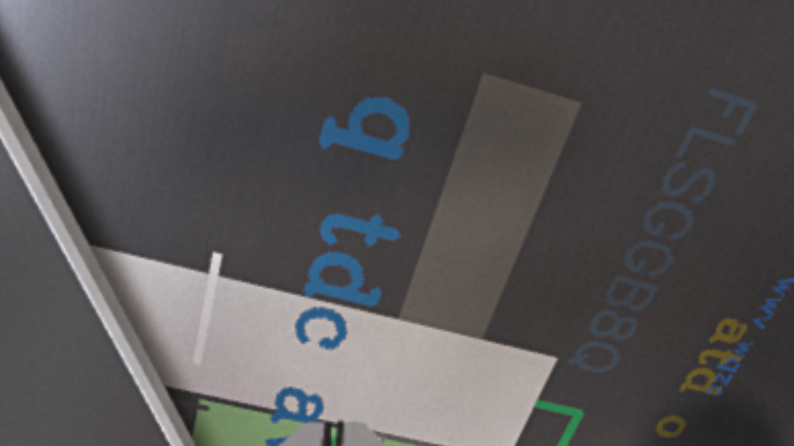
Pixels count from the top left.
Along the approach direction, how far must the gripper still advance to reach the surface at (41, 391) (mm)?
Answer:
~43 mm
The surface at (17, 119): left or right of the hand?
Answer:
left
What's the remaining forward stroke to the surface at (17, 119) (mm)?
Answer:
~50 mm
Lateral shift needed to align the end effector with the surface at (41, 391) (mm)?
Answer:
left 70 mm
